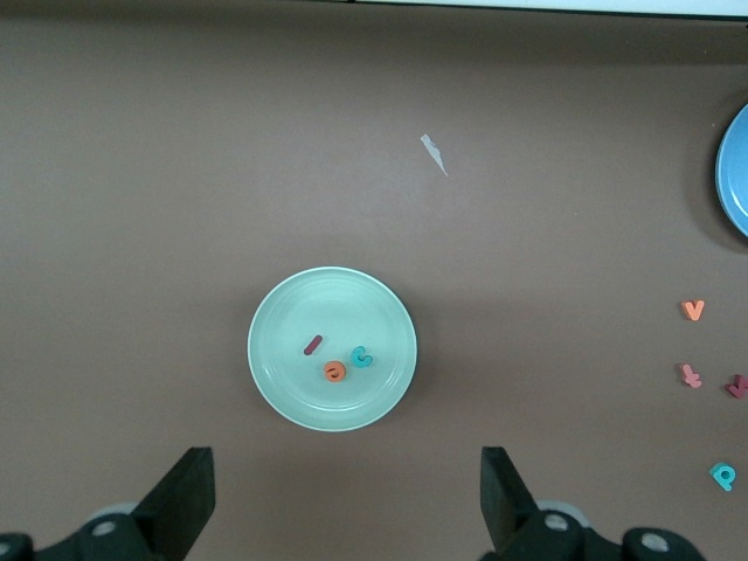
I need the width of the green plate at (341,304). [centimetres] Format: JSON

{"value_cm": 19.8}

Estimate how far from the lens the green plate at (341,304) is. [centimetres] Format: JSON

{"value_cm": 54.2}

